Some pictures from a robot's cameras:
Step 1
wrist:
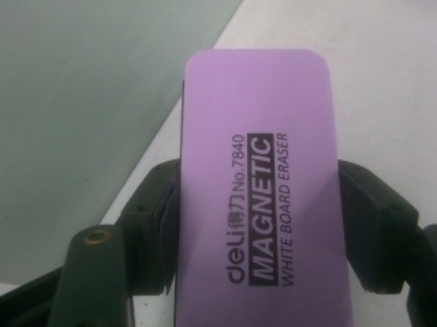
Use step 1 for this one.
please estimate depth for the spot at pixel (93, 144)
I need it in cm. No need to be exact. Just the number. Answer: 12
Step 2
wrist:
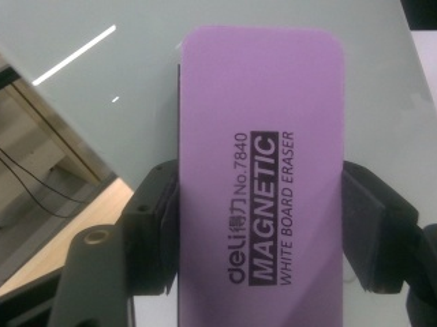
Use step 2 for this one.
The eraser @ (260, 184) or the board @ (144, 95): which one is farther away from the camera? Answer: board
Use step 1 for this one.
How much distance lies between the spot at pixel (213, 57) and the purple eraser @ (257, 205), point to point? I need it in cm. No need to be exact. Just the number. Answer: 5
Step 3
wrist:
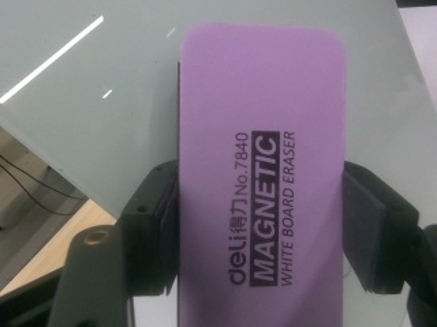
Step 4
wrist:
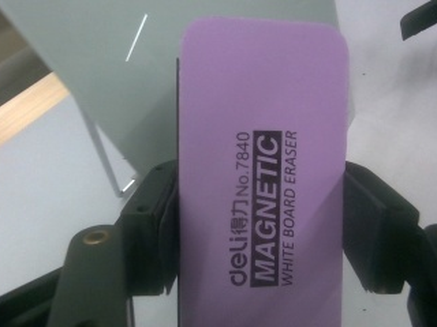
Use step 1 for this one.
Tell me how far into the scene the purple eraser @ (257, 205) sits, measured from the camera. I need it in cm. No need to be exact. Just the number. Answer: 8
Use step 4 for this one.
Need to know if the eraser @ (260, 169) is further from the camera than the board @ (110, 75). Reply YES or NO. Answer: NO
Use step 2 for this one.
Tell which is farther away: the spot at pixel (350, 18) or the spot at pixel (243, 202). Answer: spot at pixel (350, 18)
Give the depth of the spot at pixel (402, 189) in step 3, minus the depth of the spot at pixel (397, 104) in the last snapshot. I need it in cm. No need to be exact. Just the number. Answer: -10
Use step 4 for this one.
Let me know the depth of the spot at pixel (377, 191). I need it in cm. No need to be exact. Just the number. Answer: 7
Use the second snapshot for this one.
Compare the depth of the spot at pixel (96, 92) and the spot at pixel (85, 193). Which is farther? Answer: spot at pixel (85, 193)
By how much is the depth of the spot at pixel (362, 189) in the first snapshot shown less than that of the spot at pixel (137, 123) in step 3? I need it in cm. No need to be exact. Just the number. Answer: 3
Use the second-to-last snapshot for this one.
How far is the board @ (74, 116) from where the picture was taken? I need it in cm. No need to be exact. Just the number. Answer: 9
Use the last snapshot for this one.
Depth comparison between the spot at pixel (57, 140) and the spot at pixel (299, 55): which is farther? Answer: spot at pixel (57, 140)
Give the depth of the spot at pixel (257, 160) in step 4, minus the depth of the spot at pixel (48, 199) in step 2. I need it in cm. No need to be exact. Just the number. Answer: -152
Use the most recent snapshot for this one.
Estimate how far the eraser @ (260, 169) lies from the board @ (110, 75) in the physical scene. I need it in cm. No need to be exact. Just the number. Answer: 7
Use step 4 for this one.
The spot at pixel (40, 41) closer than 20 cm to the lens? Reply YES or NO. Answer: YES
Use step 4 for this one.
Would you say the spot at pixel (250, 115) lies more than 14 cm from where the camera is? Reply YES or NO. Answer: NO
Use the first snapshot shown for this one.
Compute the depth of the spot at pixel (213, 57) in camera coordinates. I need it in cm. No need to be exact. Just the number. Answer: 9
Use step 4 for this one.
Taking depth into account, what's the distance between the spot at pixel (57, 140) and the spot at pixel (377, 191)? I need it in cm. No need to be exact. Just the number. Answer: 33
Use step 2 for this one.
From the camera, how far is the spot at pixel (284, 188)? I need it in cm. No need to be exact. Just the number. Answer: 8
